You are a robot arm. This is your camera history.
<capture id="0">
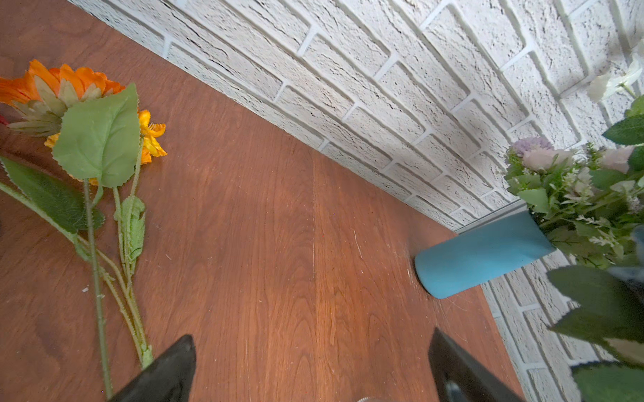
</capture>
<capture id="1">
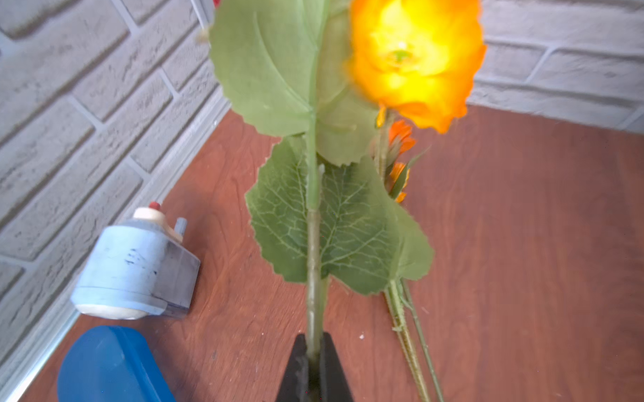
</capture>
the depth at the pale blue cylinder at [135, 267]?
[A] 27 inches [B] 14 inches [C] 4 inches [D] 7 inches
D
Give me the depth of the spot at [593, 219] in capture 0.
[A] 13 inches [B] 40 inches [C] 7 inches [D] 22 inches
A
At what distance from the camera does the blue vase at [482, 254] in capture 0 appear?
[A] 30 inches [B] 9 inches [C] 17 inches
C
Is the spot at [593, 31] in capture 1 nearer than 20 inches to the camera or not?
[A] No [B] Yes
B
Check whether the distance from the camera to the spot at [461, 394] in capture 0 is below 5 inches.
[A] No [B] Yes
B
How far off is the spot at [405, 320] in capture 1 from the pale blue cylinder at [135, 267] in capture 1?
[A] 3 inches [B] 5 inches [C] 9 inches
C
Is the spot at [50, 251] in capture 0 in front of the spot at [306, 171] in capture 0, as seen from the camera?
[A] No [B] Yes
B
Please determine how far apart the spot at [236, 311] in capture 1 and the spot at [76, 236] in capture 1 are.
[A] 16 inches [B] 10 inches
B
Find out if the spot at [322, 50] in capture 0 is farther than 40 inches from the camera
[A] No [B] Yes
A
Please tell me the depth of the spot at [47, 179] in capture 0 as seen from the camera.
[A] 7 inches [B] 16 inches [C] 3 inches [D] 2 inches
A
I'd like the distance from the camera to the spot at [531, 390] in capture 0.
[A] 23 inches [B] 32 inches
A
